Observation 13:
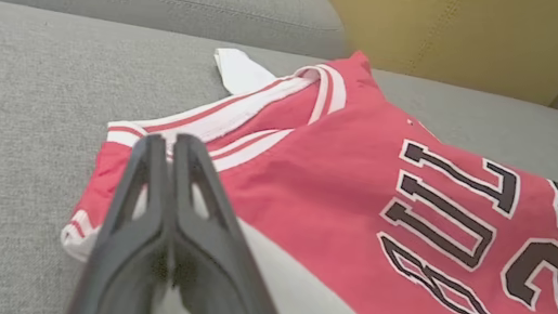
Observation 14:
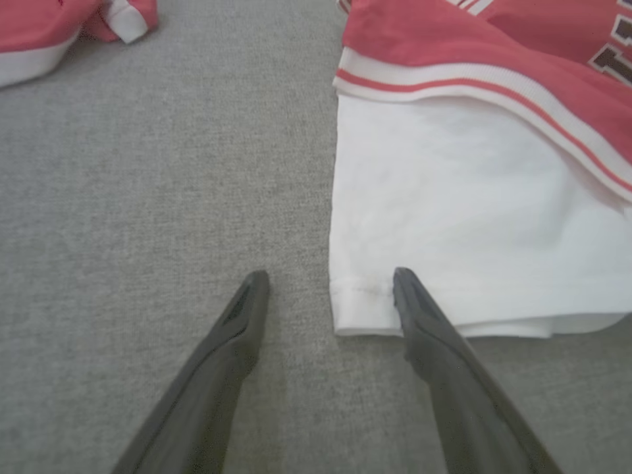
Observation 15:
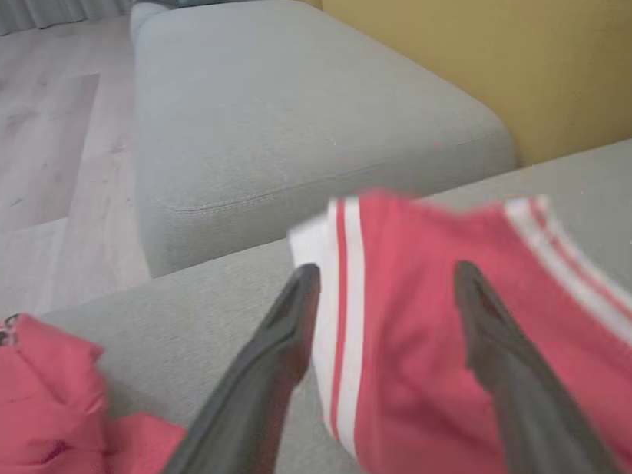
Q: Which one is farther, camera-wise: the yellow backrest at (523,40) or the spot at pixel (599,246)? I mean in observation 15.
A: the yellow backrest at (523,40)
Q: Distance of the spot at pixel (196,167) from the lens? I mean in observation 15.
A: 497 mm
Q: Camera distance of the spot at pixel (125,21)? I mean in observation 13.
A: 536 mm
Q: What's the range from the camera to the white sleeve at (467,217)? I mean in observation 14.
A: 116 mm
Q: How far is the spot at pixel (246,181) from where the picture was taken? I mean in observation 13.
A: 248 mm
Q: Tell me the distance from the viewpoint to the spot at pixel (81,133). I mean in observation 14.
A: 127 mm
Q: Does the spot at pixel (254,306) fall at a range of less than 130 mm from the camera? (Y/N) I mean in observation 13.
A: Y
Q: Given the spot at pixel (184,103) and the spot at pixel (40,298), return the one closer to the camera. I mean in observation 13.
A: the spot at pixel (40,298)
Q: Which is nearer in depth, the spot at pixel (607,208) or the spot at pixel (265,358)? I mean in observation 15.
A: the spot at pixel (265,358)
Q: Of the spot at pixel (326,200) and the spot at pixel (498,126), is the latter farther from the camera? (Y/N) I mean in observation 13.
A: Y
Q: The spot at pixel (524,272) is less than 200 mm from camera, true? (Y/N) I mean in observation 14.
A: Y
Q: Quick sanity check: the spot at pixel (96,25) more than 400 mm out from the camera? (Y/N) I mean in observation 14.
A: N
